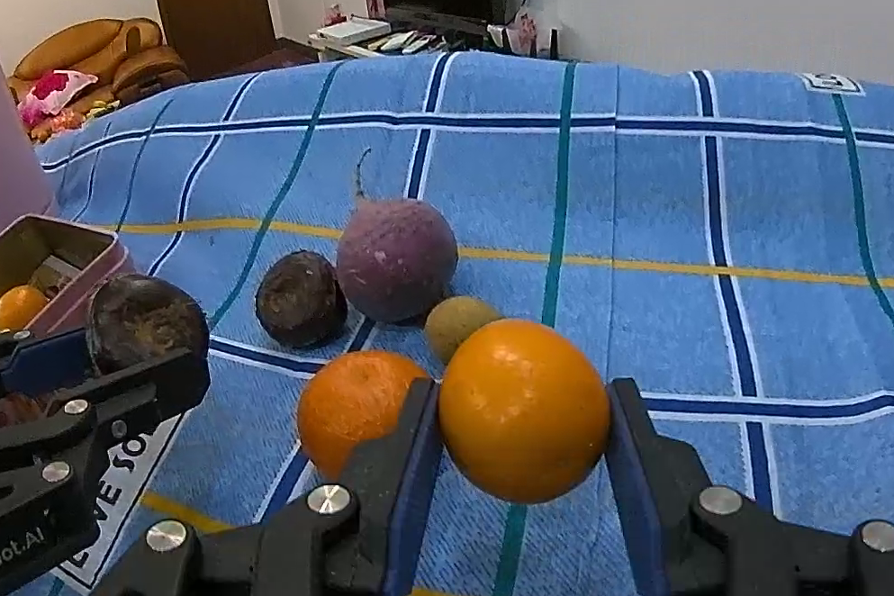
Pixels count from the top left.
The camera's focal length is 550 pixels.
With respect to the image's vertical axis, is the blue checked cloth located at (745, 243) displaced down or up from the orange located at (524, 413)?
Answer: up
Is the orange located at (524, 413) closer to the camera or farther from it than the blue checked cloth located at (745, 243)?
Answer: closer
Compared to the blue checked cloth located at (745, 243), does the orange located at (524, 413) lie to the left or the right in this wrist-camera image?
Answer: left
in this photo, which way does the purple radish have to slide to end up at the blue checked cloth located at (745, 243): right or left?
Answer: right
